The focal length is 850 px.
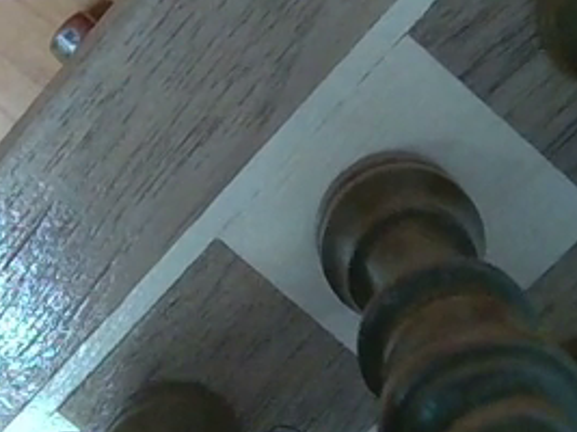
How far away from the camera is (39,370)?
0.103 metres

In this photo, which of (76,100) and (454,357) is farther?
(76,100)

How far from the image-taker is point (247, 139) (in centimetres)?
9.5

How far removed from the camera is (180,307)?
10.1 cm

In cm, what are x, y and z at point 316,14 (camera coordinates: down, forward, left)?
(-2.2, 9.1, -0.3)

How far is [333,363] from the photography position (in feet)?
0.337

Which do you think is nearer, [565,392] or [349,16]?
[565,392]

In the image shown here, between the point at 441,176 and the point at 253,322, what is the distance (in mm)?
28

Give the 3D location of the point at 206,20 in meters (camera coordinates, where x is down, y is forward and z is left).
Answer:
(-0.021, 0.091, 0.009)

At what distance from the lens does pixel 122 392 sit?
10.3 centimetres

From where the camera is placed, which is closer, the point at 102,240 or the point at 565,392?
the point at 565,392

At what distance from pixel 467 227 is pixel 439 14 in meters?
0.023

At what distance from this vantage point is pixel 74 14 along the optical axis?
4.53 inches

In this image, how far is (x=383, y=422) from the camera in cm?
5.7

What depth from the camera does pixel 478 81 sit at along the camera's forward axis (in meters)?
0.094

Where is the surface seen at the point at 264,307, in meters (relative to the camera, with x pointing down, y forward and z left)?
(0.011, 0.101, 0.003)

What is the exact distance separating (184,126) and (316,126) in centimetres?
1.5

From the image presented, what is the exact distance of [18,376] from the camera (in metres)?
0.103

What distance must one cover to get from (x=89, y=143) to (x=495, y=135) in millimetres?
45

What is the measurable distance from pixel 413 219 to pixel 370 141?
16 millimetres

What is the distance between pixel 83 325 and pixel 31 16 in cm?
4.5
